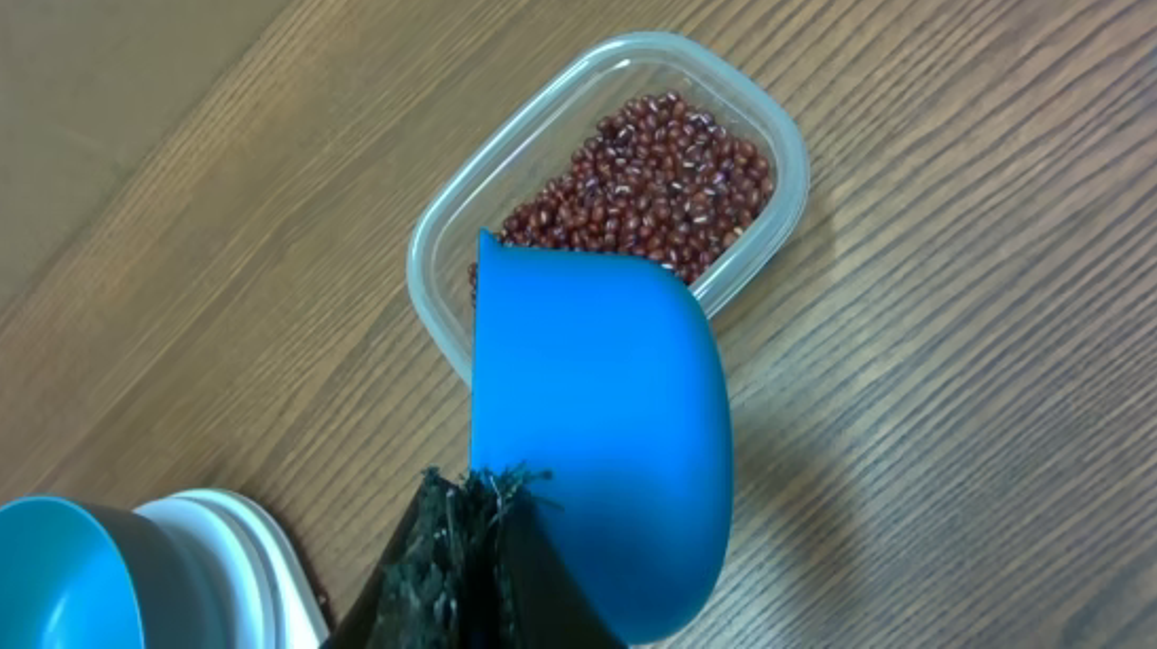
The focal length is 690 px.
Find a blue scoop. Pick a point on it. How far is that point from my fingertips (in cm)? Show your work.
Where the fingertips would meet: pixel (489, 516), depth ≈ 9.5 cm
Blue scoop: pixel (597, 364), depth ≈ 11.4 cm
Ahead = object depth - fingertip depth = 11.4 - 9.5 = 1.9 cm
Right of the fingertips ≈ 1.8 cm
Down from the fingertips ≈ -1.8 cm
Straight-line distance = √(ahead² + right² + down²) = √(1.9² + 1.8² + (-1.8)²) = 3.2 cm
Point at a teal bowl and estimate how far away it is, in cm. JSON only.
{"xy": [66, 576], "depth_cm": 36.0}
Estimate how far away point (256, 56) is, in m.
0.50
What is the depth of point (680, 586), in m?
0.11
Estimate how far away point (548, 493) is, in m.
0.10
